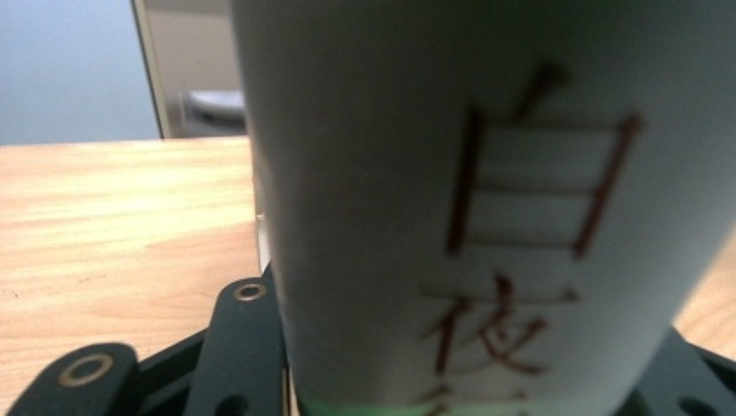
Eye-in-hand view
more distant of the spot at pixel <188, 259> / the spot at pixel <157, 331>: The spot at pixel <188, 259>
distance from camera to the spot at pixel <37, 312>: 20.9 centimetres
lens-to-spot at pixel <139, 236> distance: 27.0 centimetres
